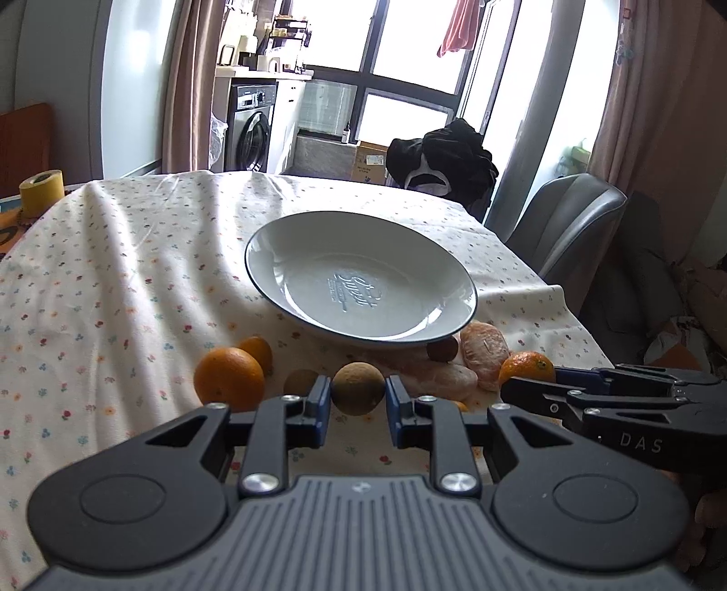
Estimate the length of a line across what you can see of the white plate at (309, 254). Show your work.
Actual span ≈ 20.2 cm
Edges: (246, 247), (476, 313)
Span in pixels = sqrt((476 - 246)^2 + (313 - 247)^2) = 239 px
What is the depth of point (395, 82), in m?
2.357
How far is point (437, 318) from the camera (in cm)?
28.7
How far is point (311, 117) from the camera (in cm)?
266.8
